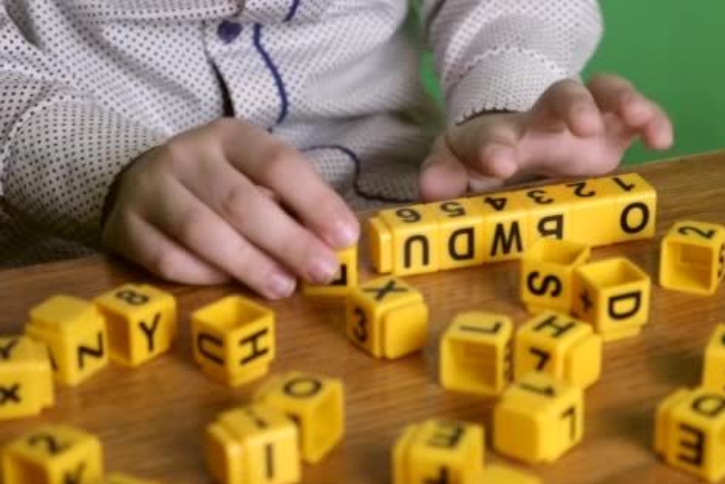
Could you check which is nearer to the camera, the scattered yellow cube at (702, 432) or the row of yellow cubes?
a: the scattered yellow cube
b: the row of yellow cubes
Answer:
a
how big is the row of yellow cubes lengthwise
a: 4.1 inches
b: 8.4 inches
c: 1.9 inches
d: 17.5 inches
Answer:
a
Say the depth of the yellow plastic cube at (538, 418).
a: 24.4 inches
b: 52.3 inches
c: 11.4 inches
Answer:
a
